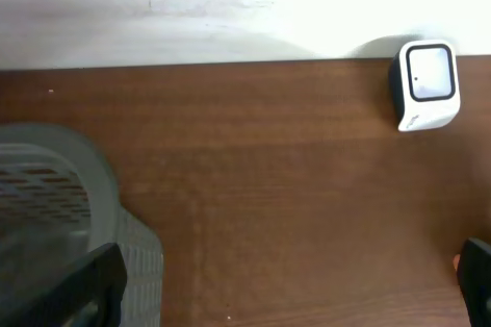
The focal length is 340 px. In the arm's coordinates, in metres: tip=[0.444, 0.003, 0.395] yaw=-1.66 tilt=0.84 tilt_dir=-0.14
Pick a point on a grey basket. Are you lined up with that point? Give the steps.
Grey basket: pixel (42, 211)
Spot straight below the gripper: (274, 271)
Gap right in the image ≈ -0.279 m
Gap up in the image ≈ 0.059 m
Image right, in the arm's axes = (cos(yaw), sin(yaw)) = (cos(-1.66), sin(-1.66)) = (-0.089, -0.996)
Image up, in the arm's axes = (-sin(yaw), cos(yaw)) = (0.996, -0.089)
Move = gap right * image right + gap up * image up = -0.279 * (-0.089, -0.996) + 0.059 * (0.996, -0.089) = (0.084, 0.273) m
Target = tip + move = (0.444, 0.003) + (0.084, 0.273) = (0.528, 0.276) m
Distance to move = sqrt(0.084^2 + 0.273^2) = 0.286 m
Lined up (within 0.02 m)? 0.286 >= 0.02, so no
